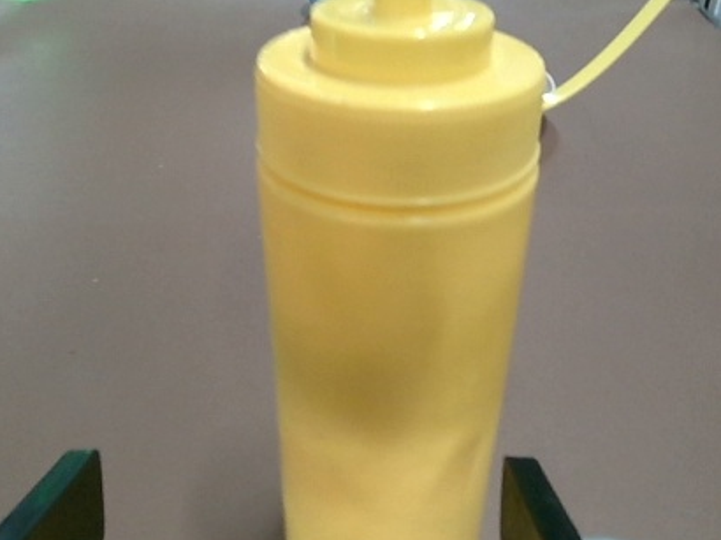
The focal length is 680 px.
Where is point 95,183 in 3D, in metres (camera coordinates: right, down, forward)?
(-0.170, -0.056, 0.432)

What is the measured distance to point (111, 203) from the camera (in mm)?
412

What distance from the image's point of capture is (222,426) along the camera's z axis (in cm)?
26.9

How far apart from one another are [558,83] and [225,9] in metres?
0.42

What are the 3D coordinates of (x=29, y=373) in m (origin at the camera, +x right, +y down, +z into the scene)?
(-0.143, 0.044, 0.293)

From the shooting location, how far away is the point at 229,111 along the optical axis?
53.0cm

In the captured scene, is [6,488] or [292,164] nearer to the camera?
[292,164]

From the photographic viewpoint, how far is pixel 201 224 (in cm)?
39.2

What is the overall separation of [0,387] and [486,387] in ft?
0.72

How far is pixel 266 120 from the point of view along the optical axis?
0.432 ft

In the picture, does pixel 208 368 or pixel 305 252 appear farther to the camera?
pixel 208 368

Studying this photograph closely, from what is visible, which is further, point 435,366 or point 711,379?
point 711,379

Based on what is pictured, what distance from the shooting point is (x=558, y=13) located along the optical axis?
30.10 inches

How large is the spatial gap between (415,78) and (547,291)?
241 millimetres

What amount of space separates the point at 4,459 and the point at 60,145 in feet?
0.95

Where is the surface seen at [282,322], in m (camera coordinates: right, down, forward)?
(-0.018, 0.012, 0.158)

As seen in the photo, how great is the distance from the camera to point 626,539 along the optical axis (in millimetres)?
230

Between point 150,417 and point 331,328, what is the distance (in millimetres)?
158

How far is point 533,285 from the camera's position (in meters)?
0.34

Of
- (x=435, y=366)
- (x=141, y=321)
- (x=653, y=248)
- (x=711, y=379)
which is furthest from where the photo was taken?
(x=653, y=248)

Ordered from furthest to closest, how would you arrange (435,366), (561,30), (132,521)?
(561,30) → (132,521) → (435,366)

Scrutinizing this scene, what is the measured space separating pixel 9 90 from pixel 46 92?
32 millimetres

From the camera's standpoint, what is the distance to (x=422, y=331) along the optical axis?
141 mm
